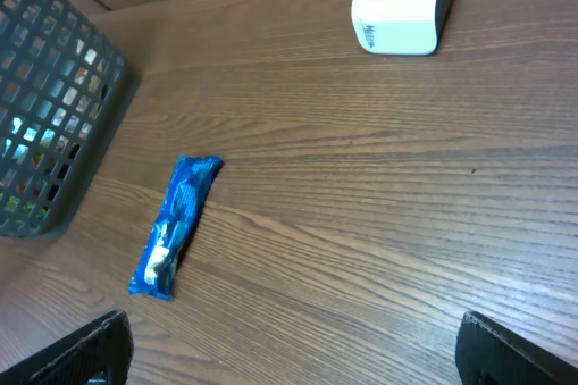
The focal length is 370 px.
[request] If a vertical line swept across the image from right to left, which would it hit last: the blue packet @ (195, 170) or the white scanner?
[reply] the blue packet
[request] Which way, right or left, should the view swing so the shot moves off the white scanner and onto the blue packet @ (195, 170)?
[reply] left
